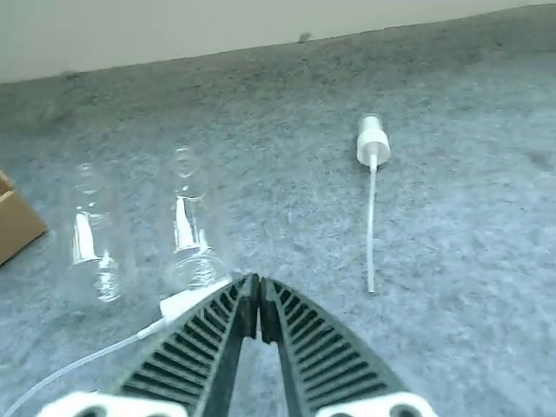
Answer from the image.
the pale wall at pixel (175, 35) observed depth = 16 inches
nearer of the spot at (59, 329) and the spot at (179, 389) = the spot at (179, 389)
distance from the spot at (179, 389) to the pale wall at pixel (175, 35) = 16 inches
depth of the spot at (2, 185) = 11 inches
